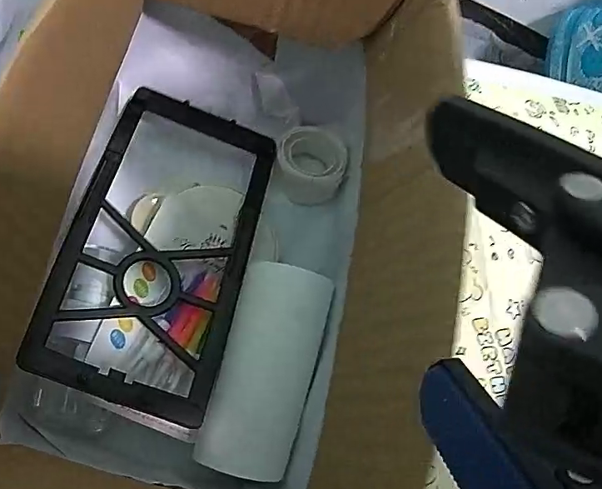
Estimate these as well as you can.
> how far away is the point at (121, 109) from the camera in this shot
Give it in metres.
approx. 0.273 m
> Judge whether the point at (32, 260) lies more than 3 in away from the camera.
yes
